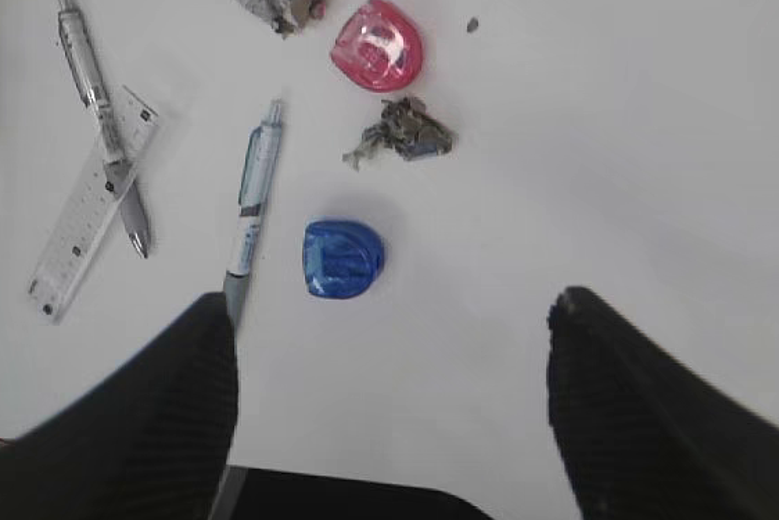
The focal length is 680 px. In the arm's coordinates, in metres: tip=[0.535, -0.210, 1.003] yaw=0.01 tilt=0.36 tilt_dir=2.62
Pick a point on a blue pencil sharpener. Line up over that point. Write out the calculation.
Blue pencil sharpener: at (344, 255)
Where the gripper would land: (518, 112)
Gap right in the image ≈ -0.080 m
Gap up in the image ≈ -0.072 m
Image right, in the arm's axes = (cos(yaw), sin(yaw)) = (cos(0.01), sin(0.01)) = (1.000, 0.010)
Image up, in the arm's axes = (-sin(yaw), cos(yaw)) = (-0.010, 1.000)
Move = gap right × image right + gap up × image up = -0.080 × (1.000, 0.010) + (-0.072) × (-0.010, 1.000) = (-0.079, -0.073) m
New position = tip + move = (0.535, -0.210) + (-0.079, -0.073) = (0.456, -0.283) m
Length of the move = √((-0.079)² + (-0.073)²) = 0.108 m
Lined up before the move (within 0.02 m)? 0.108 ≥ 0.02, so no
